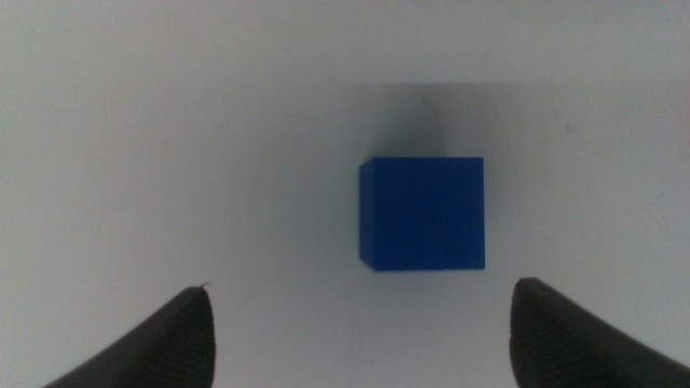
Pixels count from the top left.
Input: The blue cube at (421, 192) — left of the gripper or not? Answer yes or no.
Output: No.
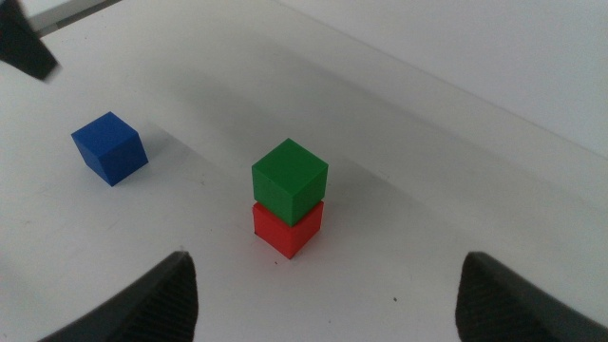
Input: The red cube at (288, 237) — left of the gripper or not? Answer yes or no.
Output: Yes.
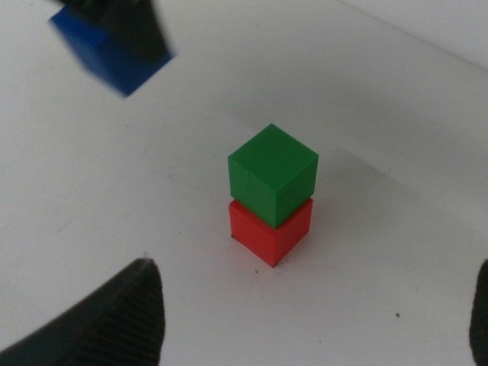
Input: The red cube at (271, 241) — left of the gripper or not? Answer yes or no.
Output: Yes.
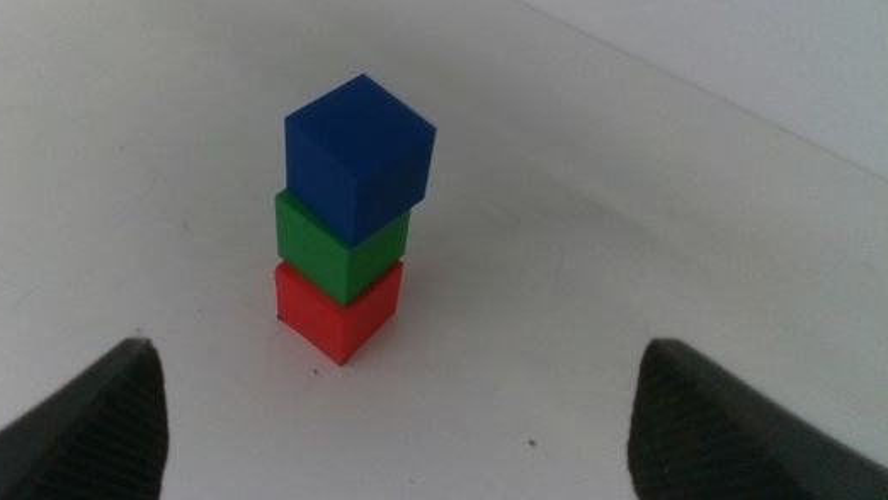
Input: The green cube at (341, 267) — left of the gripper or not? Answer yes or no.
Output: Yes.
